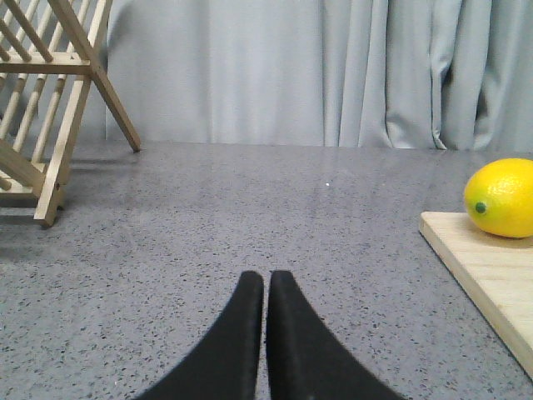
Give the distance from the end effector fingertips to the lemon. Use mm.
Around 269 mm to the lemon.
